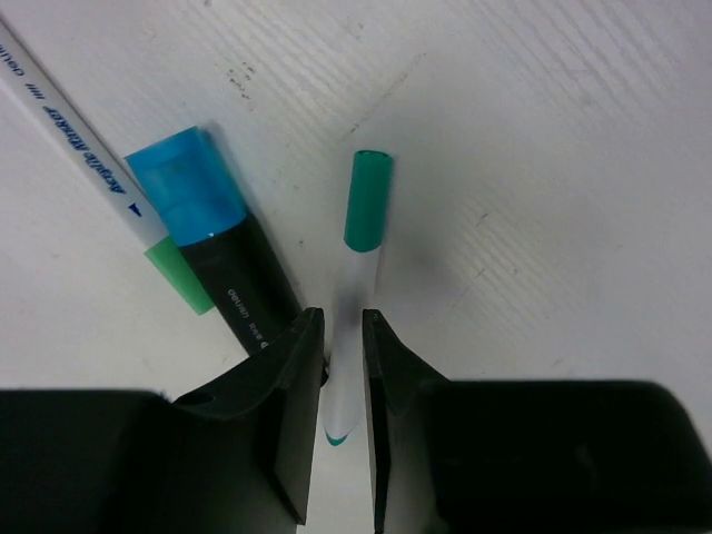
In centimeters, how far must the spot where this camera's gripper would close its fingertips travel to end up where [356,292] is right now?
1.2

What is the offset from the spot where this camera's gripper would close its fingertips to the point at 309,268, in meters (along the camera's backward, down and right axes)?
(-0.007, -0.018, -0.012)

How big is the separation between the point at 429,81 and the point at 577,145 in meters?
0.047

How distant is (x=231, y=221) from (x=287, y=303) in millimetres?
36

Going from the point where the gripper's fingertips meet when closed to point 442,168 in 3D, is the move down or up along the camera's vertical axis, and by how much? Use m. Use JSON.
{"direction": "up", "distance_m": 0.049}

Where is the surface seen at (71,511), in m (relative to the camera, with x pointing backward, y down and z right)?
(-0.030, 0.017, -0.020)

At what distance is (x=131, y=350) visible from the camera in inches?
7.36

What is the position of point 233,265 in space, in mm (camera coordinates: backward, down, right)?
(-143, -2, -42)

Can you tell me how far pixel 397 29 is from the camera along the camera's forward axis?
0.390ft

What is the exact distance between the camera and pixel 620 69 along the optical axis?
0.117 m

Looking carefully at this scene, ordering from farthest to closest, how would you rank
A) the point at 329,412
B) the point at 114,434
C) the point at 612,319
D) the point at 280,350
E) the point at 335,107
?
the point at 329,412, the point at 612,319, the point at 335,107, the point at 280,350, the point at 114,434

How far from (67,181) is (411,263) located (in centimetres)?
12.5

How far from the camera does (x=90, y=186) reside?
5.58 inches

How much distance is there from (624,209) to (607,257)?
0.016m

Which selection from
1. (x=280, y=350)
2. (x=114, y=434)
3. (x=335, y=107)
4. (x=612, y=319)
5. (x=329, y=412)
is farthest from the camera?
(x=329, y=412)

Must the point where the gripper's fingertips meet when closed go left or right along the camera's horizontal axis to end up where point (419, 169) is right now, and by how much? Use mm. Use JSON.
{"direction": "right", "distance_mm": 25}

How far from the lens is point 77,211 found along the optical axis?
0.519 feet

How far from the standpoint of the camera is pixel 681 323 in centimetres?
14.8

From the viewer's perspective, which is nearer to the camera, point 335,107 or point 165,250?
point 335,107

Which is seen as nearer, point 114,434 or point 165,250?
point 114,434

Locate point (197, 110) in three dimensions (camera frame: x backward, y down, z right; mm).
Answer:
(-136, -51, -51)

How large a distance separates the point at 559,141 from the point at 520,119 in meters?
0.013

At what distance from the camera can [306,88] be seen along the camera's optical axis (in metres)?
0.129

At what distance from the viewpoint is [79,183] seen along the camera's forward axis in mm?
152

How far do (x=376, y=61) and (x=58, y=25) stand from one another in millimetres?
97

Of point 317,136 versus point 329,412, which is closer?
point 317,136

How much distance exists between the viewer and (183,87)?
0.133 m
